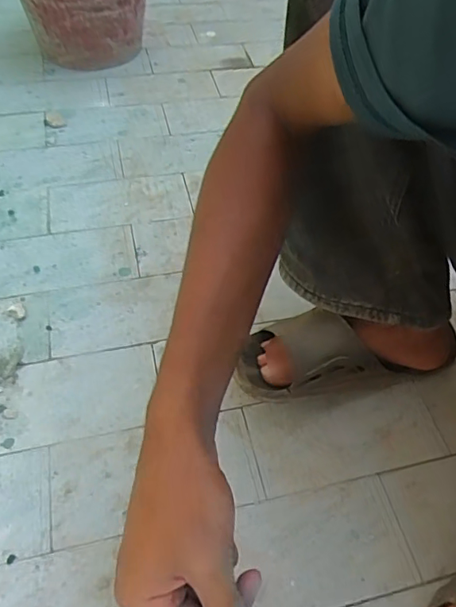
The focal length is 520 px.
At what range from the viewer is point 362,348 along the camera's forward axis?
534mm

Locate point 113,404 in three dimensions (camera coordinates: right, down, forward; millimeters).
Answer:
(-123, 107, 560)

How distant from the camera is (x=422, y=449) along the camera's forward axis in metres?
0.549

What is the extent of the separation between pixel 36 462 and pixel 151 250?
0.981ft

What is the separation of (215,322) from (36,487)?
0.307m

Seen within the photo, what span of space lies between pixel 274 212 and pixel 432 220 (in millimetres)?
220

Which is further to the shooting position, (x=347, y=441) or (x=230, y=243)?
(x=347, y=441)

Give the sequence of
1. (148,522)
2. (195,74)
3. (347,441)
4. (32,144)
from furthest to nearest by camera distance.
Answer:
(195,74)
(32,144)
(347,441)
(148,522)

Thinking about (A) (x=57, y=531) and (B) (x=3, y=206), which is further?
(B) (x=3, y=206)

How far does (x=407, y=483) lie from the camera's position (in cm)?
52.7

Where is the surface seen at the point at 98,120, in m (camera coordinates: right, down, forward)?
(-0.217, -0.308, 0.861)

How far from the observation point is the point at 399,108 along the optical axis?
9.86 inches

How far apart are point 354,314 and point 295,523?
209 mm

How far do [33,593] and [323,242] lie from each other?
40.5cm

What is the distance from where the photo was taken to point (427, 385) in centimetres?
59.4

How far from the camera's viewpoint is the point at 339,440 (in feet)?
1.814

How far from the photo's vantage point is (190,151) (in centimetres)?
83.2

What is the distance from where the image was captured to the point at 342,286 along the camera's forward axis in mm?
526

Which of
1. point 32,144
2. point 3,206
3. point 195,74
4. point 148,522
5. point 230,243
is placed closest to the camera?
point 148,522

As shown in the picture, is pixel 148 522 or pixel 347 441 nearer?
pixel 148 522

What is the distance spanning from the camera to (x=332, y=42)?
284 mm

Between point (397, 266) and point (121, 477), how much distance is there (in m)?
0.341

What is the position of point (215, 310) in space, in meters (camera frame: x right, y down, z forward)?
(-0.007, 0.004, 0.313)
